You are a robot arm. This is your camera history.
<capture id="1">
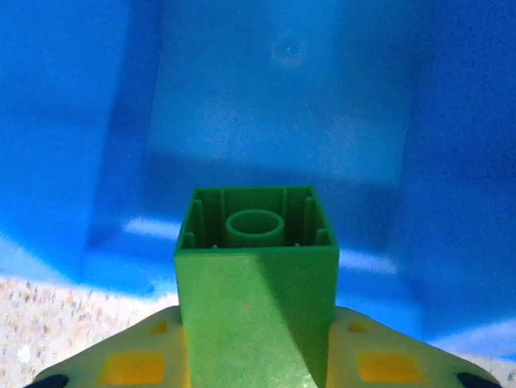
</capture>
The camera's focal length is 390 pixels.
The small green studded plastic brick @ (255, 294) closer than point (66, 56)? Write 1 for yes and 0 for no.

1

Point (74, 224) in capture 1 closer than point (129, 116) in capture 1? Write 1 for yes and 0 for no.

1

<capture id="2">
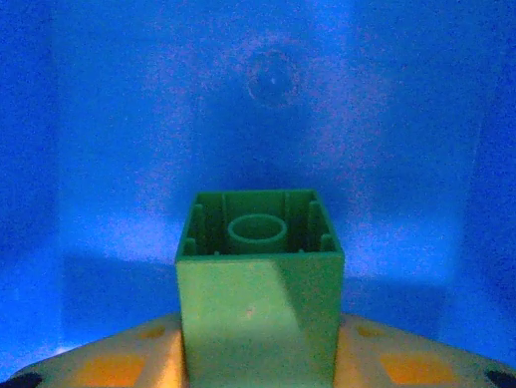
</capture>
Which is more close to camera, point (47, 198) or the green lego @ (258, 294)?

the green lego @ (258, 294)

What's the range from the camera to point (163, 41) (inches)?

4.3 inches

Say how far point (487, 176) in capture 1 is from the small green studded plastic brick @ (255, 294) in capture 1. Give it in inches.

3.4 inches

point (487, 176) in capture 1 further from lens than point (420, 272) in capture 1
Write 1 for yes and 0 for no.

0

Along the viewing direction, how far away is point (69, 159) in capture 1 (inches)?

5.0 inches

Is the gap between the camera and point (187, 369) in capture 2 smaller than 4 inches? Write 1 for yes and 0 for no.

1

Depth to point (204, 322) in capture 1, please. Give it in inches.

3.2 inches

